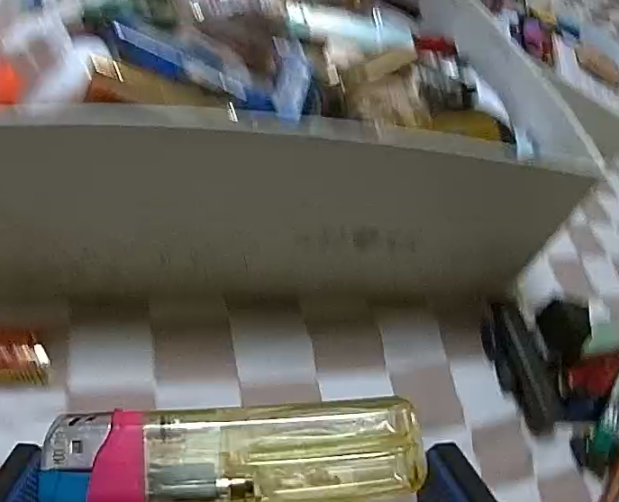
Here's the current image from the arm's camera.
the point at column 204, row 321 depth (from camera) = 10.3 inches.
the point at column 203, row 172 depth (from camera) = 7.7 inches.
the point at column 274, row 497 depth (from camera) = 3.7 inches.
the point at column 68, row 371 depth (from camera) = 8.8 inches.
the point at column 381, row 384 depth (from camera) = 10.5 inches.
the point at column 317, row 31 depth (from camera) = 11.7 inches.
